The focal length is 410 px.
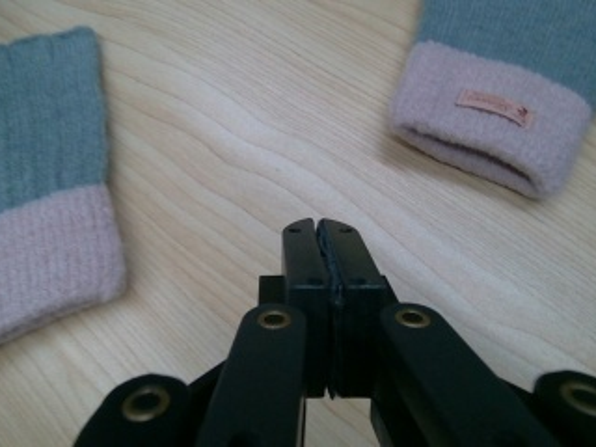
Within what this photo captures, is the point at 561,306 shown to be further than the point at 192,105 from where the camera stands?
No

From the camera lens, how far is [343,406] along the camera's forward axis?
0.153 metres

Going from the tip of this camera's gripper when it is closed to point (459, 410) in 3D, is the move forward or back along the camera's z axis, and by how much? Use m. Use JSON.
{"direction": "back", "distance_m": 0.060}

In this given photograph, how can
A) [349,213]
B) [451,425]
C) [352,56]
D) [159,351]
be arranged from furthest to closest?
[352,56] > [349,213] > [159,351] > [451,425]

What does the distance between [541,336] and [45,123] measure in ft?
0.796

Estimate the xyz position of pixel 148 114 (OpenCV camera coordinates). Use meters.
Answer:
(-0.075, -0.054, 0.198)

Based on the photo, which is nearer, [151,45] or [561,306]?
[561,306]

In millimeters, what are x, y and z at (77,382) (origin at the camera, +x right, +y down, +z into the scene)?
(-87, 63, 155)

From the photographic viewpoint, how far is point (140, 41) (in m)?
0.214

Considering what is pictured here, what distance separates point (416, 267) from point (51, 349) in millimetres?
154

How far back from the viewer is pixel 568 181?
7.41 inches

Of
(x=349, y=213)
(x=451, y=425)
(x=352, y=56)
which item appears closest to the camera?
(x=451, y=425)

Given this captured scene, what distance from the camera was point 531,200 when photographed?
0.185 meters

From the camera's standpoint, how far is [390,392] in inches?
2.81

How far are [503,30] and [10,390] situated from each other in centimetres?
27.3

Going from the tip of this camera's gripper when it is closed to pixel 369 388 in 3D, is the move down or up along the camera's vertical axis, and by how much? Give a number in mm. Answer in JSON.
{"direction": "down", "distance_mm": 24}

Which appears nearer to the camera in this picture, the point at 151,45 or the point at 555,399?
the point at 555,399

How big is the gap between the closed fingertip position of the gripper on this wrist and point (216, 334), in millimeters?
72

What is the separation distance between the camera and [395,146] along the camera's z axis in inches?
7.62

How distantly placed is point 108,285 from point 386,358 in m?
0.133

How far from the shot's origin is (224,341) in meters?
0.161

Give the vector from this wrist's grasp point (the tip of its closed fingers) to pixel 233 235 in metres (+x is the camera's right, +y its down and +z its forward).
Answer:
(-0.033, -0.003, 0.065)

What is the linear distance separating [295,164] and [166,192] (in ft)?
0.200

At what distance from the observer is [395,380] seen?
2.62 inches

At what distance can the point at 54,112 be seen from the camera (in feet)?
0.642

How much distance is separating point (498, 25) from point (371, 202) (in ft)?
0.372

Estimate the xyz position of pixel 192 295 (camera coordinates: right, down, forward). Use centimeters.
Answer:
(-4.4, 3.0, 16.8)
